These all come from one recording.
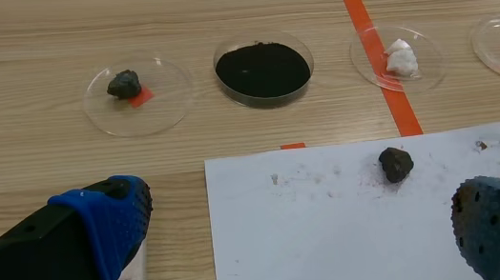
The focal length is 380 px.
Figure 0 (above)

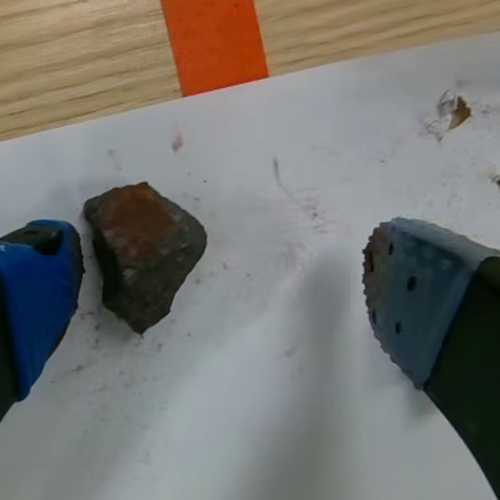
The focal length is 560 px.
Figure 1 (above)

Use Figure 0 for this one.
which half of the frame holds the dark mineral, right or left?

Right.

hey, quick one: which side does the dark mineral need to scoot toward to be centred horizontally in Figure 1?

Right.

